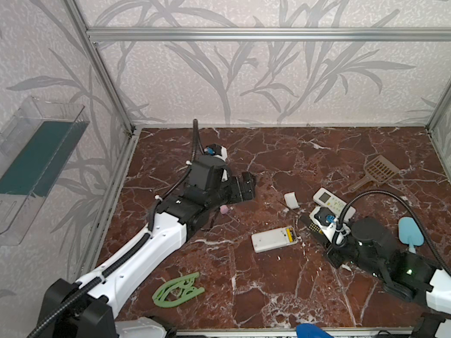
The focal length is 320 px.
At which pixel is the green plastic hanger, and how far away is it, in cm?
(177, 291), 85.3 cm
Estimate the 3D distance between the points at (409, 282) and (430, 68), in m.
0.820
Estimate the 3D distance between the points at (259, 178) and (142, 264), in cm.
63.6
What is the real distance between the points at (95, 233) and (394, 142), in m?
1.092
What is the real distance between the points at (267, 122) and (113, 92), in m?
0.574
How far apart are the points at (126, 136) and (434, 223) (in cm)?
116.0
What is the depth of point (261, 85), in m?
1.150
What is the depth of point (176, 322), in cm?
80.3
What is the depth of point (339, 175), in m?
1.109
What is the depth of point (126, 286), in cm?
45.9
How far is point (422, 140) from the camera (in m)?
1.224
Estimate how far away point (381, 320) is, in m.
0.808
